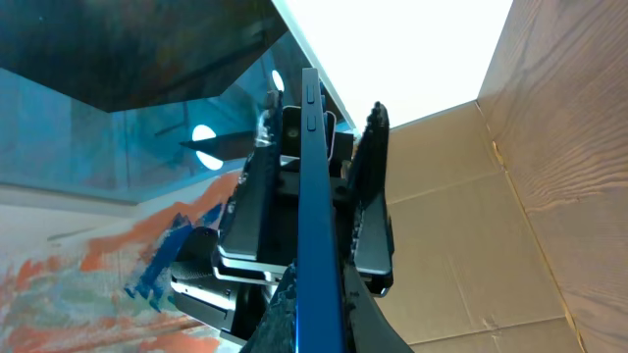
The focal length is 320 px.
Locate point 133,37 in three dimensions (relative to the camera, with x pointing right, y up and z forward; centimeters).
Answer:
(-34.6, 26.8, 61.5)

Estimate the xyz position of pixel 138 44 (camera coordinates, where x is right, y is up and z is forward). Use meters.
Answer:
(-0.346, 0.262, 0.633)

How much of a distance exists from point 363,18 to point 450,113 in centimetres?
55.2

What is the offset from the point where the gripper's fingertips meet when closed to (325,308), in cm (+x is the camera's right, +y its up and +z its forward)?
(0.3, 0.7, -2.8)

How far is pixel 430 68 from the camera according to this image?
2.379ft

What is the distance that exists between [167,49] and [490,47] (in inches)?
27.06

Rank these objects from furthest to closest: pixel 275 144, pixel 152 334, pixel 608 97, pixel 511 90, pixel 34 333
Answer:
pixel 34 333 > pixel 152 334 > pixel 511 90 > pixel 608 97 > pixel 275 144

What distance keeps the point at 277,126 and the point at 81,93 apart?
83.5cm

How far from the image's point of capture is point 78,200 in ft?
4.342

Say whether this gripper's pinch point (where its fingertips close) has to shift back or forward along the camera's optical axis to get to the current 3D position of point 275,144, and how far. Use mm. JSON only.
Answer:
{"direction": "forward", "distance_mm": 40}

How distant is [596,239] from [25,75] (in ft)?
3.810

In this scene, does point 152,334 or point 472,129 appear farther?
point 152,334

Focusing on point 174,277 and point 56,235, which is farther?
point 56,235

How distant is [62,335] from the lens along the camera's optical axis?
1228mm

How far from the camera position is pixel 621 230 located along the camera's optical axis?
47.0 cm

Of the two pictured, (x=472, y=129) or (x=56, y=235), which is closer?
(x=472, y=129)

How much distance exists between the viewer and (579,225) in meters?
0.584

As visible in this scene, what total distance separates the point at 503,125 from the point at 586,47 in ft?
1.290

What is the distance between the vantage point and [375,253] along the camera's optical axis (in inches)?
5.86

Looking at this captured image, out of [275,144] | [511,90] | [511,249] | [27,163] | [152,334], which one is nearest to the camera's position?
[275,144]

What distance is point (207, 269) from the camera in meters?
0.240

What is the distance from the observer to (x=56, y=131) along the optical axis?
2.897ft

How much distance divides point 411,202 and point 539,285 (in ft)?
1.237

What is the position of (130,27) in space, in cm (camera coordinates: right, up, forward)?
(-33.8, 27.7, 59.2)

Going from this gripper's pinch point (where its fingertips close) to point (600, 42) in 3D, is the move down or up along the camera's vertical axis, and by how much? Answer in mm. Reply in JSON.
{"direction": "up", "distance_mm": 199}

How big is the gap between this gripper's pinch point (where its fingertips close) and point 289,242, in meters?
0.077

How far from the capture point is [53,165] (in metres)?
1.062
